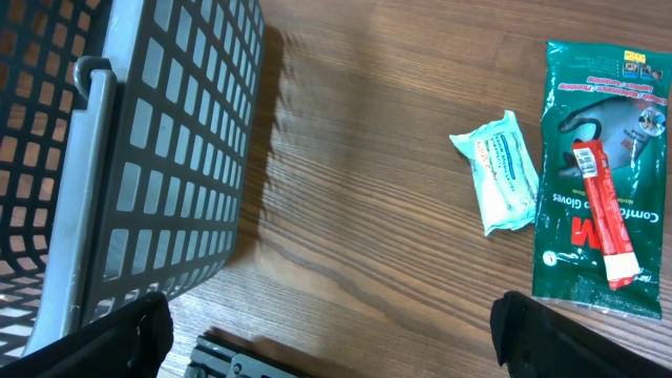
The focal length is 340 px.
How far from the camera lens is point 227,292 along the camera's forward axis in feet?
1.345

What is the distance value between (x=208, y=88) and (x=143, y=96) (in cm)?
8.7

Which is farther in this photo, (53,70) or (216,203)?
(53,70)

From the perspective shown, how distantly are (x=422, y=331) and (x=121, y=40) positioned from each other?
0.373m

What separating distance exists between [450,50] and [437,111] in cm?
8.2

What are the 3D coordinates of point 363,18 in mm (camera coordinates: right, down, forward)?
(35, -224, 444)

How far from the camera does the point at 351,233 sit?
404mm

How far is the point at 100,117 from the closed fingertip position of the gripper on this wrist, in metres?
0.144

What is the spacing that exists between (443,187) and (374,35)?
0.706ft

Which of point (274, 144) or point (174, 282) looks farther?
point (274, 144)

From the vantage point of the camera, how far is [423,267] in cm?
38.9

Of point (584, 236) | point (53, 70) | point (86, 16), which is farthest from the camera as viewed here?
point (86, 16)

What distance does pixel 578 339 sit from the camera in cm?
6.7

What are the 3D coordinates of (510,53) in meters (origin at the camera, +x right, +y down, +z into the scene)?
(0.213, -0.168, 0.415)

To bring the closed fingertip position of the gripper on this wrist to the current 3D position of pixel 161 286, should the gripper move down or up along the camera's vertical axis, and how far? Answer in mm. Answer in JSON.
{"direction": "down", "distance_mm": 34}

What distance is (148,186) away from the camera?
0.202 metres

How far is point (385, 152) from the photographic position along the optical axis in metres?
0.414

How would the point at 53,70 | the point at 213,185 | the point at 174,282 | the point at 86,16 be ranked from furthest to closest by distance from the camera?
the point at 86,16 → the point at 53,70 → the point at 213,185 → the point at 174,282

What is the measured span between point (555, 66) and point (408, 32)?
0.176 metres

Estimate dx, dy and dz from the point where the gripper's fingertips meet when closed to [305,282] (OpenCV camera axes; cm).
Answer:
(-3.6, 7.6, 30.6)

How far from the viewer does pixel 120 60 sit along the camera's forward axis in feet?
0.551

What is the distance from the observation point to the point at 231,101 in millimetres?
322

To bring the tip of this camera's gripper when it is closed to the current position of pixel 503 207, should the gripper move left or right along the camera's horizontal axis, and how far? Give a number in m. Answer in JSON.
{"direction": "right", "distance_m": 0.175}

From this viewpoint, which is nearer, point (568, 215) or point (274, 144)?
point (568, 215)

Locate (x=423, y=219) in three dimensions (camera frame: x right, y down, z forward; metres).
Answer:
(0.101, 0.035, 0.396)

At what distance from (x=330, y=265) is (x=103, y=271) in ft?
0.854

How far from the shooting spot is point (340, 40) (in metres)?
0.443
